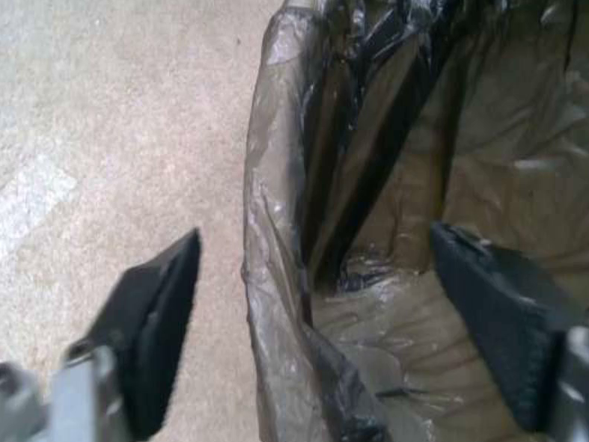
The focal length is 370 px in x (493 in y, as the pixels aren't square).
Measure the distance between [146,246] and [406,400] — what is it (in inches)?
9.60

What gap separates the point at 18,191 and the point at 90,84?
0.10 metres

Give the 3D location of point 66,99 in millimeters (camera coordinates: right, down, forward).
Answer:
(-219, -88, 350)

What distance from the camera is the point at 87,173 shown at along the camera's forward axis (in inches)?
12.85

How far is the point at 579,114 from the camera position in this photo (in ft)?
0.67

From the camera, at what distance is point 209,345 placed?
30.8 cm

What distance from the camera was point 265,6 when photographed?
477 millimetres

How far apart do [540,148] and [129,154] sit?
324mm

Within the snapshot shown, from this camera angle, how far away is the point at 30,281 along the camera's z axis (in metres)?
0.28

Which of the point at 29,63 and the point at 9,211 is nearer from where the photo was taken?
the point at 9,211

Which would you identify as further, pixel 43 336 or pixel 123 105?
pixel 123 105

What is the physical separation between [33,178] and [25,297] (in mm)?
83

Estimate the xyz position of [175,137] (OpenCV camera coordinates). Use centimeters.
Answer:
(-11.8, -6.2, 36.4)

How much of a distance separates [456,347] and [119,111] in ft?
1.15

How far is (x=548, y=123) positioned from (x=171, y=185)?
0.954ft

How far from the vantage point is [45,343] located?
0.879 feet

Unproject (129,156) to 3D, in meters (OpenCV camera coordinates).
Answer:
(-0.154, -0.045, 0.343)

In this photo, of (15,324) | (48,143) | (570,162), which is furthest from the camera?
(48,143)

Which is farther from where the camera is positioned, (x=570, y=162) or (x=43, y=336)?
(x=43, y=336)

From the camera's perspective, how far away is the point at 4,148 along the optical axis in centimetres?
31.9

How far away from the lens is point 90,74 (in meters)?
0.37

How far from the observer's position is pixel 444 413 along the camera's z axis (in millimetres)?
306

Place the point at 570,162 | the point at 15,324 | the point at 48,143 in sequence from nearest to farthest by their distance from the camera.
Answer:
the point at 570,162 < the point at 15,324 < the point at 48,143
